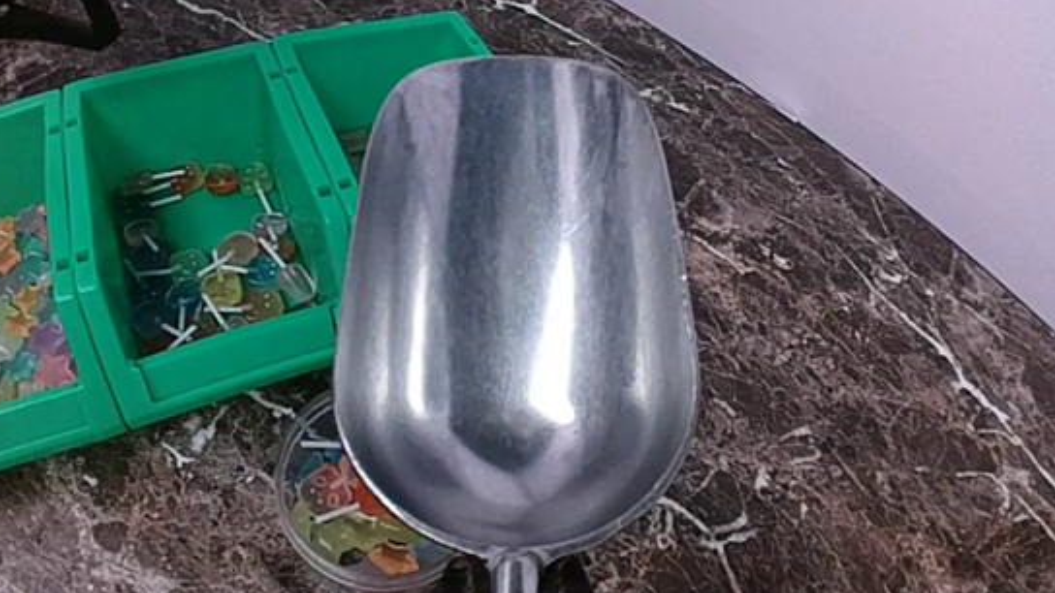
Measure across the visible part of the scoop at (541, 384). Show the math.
Actual size: about 5.8 cm
Endpoints: (336, 372), (694, 394)
Apparent size = sqrt((694 - 336)^2 + (394 - 372)^2) = 359 px
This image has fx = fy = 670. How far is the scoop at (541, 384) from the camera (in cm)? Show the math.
Depth = focal length * actual size / apparent size = 670 * 5.8 / 359 = 10.8 cm
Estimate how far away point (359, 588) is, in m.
0.26
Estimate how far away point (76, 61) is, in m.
0.42
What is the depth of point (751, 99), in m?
0.55
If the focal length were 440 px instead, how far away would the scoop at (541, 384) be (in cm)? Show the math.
Depth = focal length * actual size / apparent size = 440 * 5.8 / 359 = 7.1 cm
